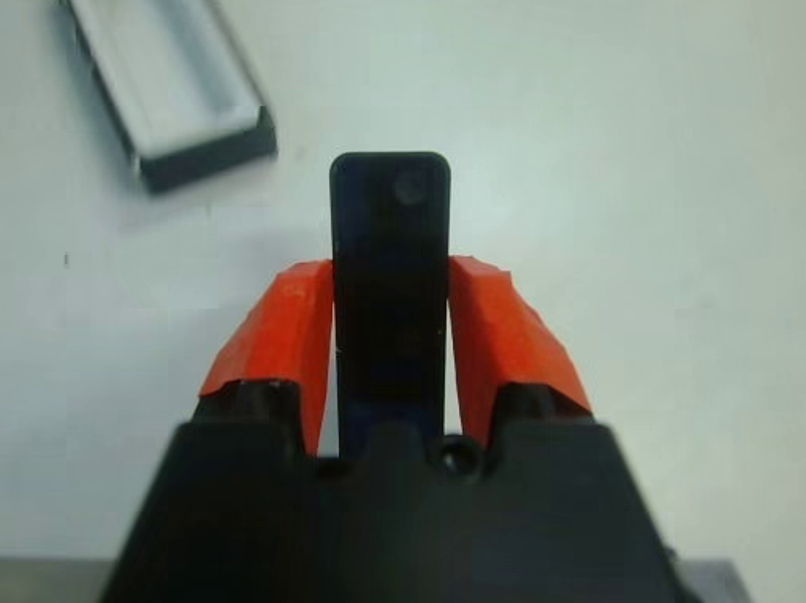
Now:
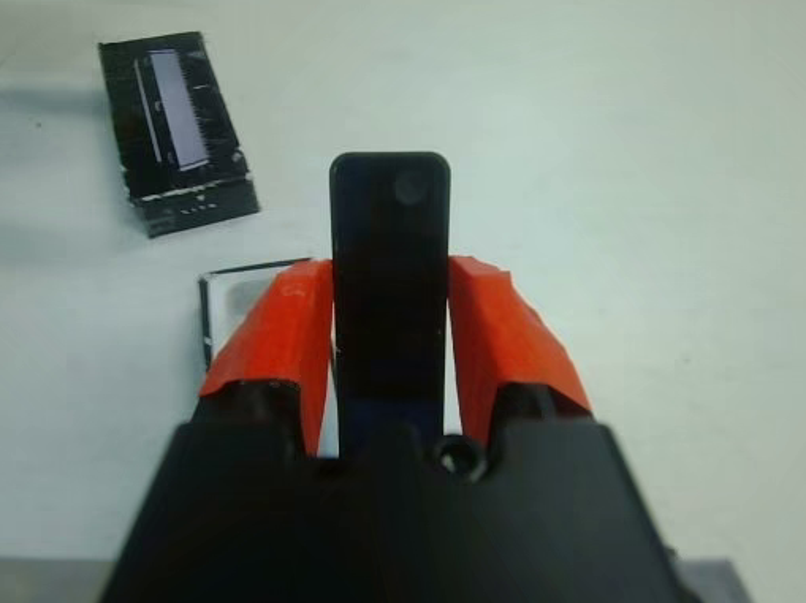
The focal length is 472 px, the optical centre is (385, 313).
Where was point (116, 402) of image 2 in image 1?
out of view
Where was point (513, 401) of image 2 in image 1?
on the gripper
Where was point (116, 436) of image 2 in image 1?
[1, 133]
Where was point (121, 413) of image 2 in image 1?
out of view
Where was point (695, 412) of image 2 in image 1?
[584, 25]
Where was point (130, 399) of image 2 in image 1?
[5, 99]
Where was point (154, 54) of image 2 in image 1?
out of view
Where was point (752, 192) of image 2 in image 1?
out of view
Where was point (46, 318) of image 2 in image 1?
out of view
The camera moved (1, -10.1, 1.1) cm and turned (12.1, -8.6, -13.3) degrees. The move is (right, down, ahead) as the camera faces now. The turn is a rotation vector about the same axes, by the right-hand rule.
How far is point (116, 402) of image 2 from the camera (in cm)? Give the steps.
Match in image 1: out of view, so can't triangulate
Depth by eye ≈ 19.2 cm
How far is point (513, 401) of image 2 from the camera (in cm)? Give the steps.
Match in image 1: it moves with the camera, so can't triangulate
Depth by eye ≈ 7.1 cm
